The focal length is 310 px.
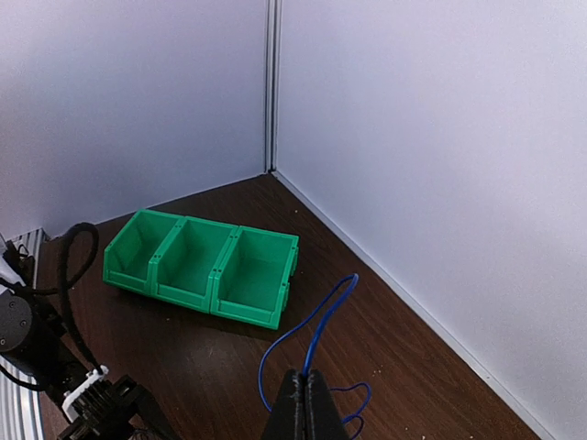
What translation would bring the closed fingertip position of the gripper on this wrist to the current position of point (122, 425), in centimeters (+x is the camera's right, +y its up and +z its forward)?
(-16.6, -14.0, 12.1)

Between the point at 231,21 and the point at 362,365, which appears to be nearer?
the point at 362,365

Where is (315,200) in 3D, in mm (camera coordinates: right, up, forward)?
(45, 47, 826)

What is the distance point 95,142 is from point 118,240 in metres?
0.29

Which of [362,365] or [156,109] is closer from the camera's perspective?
[362,365]

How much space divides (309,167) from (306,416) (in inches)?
29.87

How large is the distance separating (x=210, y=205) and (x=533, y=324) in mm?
755

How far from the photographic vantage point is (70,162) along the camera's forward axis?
2.074 ft

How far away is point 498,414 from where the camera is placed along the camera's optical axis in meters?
0.38

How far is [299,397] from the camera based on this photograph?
76mm

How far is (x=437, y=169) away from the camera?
0.47 metres

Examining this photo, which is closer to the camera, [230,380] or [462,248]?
[230,380]

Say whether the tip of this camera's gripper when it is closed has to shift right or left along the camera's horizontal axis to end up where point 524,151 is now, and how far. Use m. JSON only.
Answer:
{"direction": "right", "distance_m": 0.301}

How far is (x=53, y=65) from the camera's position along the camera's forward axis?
1.594ft

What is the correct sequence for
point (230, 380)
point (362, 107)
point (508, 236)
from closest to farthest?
1. point (508, 236)
2. point (230, 380)
3. point (362, 107)

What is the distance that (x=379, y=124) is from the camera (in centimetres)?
55.5

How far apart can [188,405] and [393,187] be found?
0.52 meters

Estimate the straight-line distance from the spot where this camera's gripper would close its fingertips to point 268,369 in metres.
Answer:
0.41

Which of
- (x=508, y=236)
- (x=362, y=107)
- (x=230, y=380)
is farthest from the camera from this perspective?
(x=362, y=107)

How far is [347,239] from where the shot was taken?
727mm

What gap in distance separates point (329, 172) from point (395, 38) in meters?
0.36

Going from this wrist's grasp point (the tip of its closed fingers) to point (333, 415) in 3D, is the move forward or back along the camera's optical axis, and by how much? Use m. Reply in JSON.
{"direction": "back", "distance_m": 0.027}

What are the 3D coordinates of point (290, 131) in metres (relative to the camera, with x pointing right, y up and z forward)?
(-0.022, 0.239, 0.838)

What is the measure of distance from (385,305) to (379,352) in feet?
0.35

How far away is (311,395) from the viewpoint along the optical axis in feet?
0.24

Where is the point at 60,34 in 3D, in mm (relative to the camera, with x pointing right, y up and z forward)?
(-519, 401, 456)

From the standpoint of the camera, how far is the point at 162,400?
393 mm
